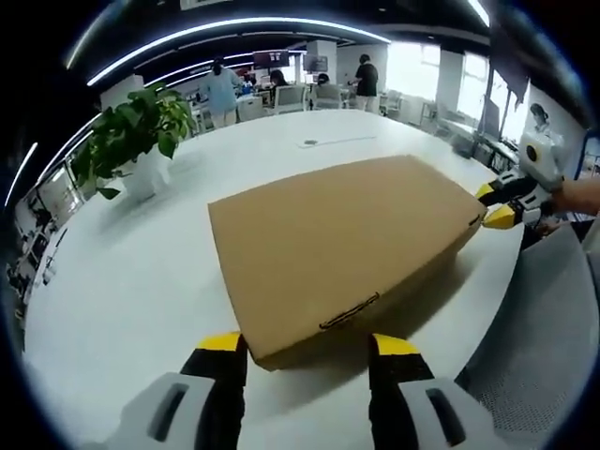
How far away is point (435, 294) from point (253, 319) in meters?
0.213

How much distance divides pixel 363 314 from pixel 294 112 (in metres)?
1.136

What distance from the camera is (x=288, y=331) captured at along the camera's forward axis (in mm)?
92

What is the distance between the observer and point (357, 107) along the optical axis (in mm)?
2810

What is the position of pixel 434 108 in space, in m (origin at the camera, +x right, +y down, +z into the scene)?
(2.706, -2.941, 2.864)

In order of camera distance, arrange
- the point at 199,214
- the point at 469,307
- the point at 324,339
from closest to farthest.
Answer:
the point at 324,339, the point at 469,307, the point at 199,214

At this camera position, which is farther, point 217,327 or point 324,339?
point 217,327

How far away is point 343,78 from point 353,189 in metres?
6.199

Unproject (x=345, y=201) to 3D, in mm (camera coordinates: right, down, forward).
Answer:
(30, -36, 163)

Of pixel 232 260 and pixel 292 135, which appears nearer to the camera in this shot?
pixel 232 260

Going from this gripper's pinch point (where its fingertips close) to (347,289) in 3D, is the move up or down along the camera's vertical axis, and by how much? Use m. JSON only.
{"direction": "up", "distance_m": 0.025}

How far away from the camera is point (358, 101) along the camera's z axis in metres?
2.711

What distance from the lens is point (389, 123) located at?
0.807m

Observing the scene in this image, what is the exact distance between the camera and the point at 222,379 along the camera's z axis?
61mm

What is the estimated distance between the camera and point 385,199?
0.166 metres

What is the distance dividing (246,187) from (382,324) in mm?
338

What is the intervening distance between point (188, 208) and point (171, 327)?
9.58 inches

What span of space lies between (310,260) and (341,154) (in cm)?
43.7

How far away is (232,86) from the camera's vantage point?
1.783 meters

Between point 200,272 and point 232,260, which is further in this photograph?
point 200,272

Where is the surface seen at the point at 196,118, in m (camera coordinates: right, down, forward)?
(-1.678, -1.867, 2.140)

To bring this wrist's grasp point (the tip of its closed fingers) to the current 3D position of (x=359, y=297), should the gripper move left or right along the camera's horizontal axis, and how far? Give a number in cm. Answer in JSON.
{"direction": "right", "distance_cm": 3.0}

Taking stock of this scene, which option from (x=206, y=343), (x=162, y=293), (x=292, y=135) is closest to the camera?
(x=206, y=343)

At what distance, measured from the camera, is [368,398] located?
0.438 ft

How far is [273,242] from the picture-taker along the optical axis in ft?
0.437

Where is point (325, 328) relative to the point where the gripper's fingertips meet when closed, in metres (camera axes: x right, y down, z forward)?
(0.011, -0.008, -0.031)

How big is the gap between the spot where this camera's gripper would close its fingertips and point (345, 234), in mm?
65
